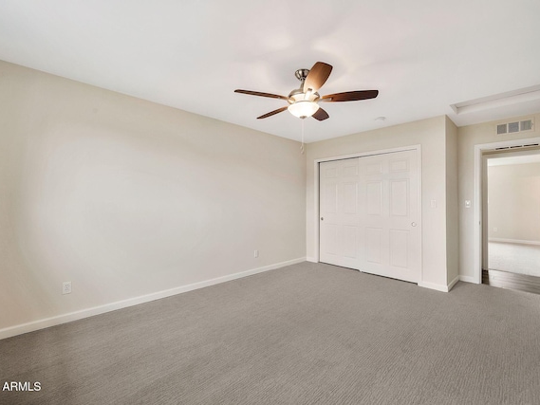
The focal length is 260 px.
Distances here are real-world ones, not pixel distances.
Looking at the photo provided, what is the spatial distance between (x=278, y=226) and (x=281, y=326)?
2.39m

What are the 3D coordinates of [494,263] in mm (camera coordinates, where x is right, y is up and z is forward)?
(4694, -1268, 5208)

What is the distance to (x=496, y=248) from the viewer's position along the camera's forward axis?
6657 millimetres

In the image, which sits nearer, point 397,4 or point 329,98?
point 397,4

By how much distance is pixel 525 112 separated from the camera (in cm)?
338

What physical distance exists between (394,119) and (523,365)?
314cm

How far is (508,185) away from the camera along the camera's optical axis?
7.64 meters

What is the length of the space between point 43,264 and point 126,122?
1740 millimetres

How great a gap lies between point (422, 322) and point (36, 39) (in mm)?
4358

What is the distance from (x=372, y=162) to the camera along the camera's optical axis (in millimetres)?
4405

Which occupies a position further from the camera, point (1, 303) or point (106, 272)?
point (106, 272)

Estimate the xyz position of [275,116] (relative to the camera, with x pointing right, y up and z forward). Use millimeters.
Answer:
(90, 1266, 3753)

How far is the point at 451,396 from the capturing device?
64.1 inches

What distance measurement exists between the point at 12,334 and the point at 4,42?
257 cm

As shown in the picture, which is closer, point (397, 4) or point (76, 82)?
point (397, 4)

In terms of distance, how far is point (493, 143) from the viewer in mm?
3743

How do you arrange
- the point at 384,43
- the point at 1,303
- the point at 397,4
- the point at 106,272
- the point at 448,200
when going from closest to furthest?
the point at 397,4, the point at 384,43, the point at 1,303, the point at 106,272, the point at 448,200

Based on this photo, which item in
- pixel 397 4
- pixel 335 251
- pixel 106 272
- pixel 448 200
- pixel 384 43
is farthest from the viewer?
pixel 335 251

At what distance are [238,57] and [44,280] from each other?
2.86 metres

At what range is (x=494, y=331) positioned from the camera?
2432mm

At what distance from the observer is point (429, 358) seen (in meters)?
2.02

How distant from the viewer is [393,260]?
13.6 ft

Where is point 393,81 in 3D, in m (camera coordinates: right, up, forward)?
(1.29, 1.27, 2.64)
